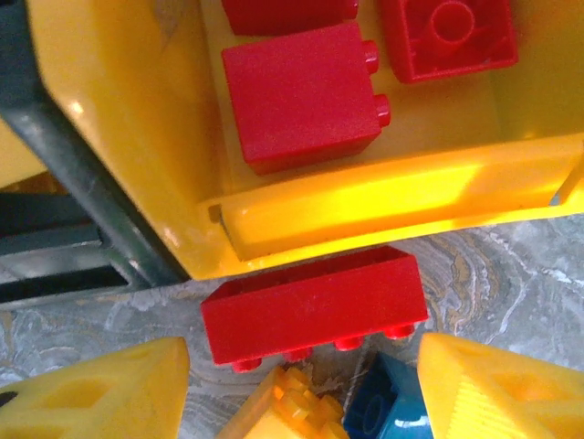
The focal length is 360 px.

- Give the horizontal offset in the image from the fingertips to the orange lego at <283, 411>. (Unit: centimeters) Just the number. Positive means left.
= 0.5
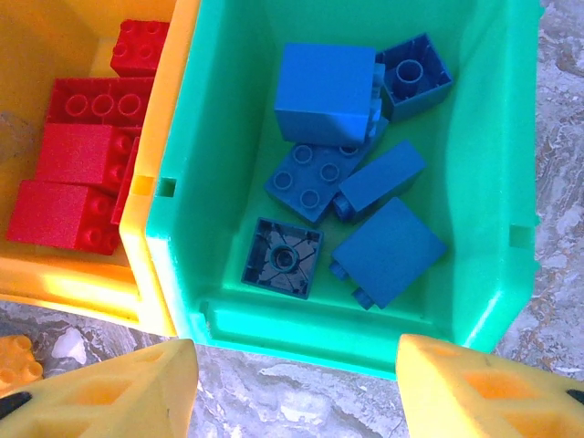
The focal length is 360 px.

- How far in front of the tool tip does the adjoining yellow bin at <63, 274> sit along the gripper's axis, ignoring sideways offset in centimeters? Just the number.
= 6.2
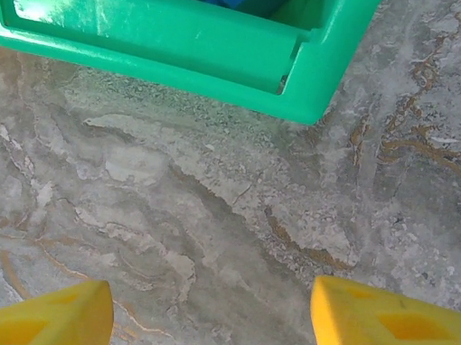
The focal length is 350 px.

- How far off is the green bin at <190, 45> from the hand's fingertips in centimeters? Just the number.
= 7.2
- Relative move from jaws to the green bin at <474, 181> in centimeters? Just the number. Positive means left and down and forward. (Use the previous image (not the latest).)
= (-6.5, -2.9, 5.2)
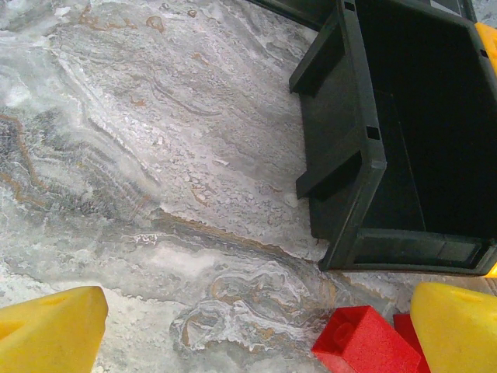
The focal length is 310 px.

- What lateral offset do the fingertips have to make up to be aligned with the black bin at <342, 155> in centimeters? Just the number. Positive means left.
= -4.4
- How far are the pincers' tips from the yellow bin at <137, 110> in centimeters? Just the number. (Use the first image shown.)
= 6.9
